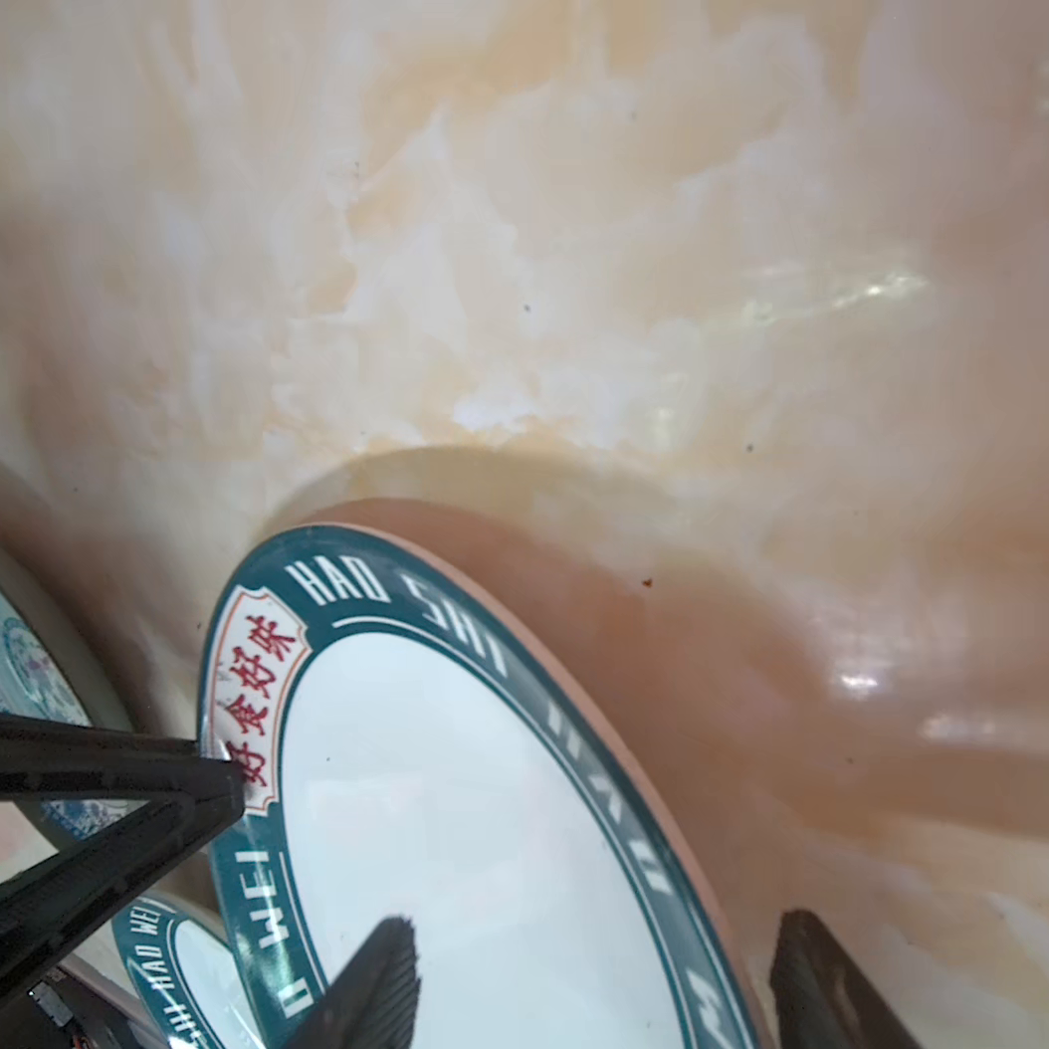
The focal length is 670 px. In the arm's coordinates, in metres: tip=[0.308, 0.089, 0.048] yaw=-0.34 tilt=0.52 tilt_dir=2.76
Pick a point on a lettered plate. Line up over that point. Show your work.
Lettered plate: at (452, 798)
Where the gripper would land: (681, 785)
Error right in the image ≈ -0.049 m
Error up in the image ≈ -0.017 m
Image right, in the arm's axes = (cos(yaw), sin(yaw)) = (cos(-0.34), sin(-0.34)) = (0.943, -0.333)
Image up, in the arm's axes = (-sin(yaw), cos(yaw)) = (0.333, 0.943)
Move = error right × image right + error up × image up = -0.049 × (0.943, -0.333) + (-0.017) × (0.333, 0.943) = (-0.052, 0.000) m
Goal = tip + move = (0.308, 0.089) + (-0.052, 0.000) = (0.256, 0.089) m
Length of the move = √((-0.052)² + 0.000²) = 0.052 m
Lined up already (within 0.02 m)? 0.052 ≥ 0.02, so no
